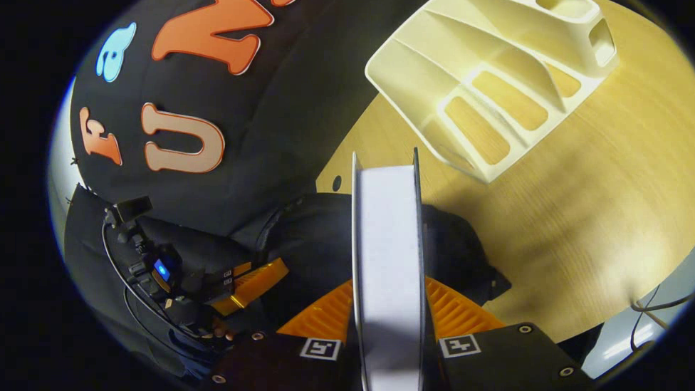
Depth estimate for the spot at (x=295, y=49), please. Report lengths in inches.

It's about 16.4 inches away.

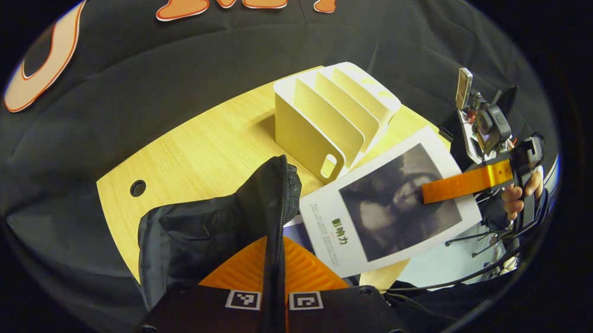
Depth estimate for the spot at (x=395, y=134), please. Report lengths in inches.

It's about 24.4 inches away.

